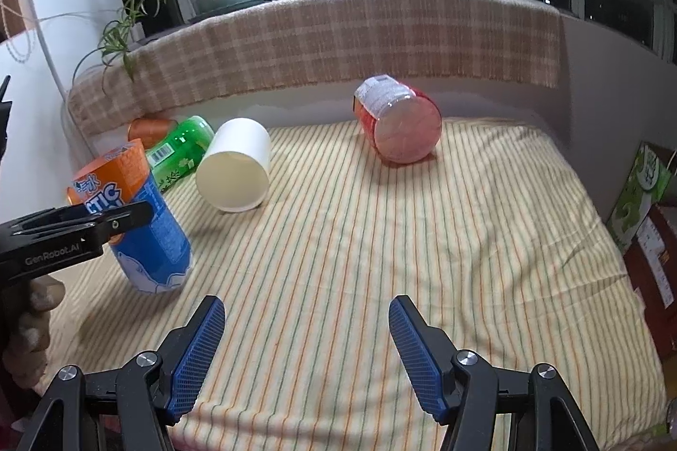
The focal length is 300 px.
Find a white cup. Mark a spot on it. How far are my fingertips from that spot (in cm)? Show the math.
Where the fingertips would meet: at (309, 304), depth ≈ 12.9 cm
White cup: at (236, 163), depth ≈ 26.8 cm
Ahead = object depth - fingertip depth = 26.8 - 12.9 = 13.9 cm
Right of the fingertips ≈ -6.7 cm
Down from the fingertips ≈ -9.2 cm
Total distance = sqrt(ahead^2 + right^2 + down^2) = sqrt(13.9^2 + (-6.7)^2 + (-9.2)^2) = 18.0 cm
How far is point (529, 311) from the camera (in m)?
0.16
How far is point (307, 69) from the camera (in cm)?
37.8
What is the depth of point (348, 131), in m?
0.39
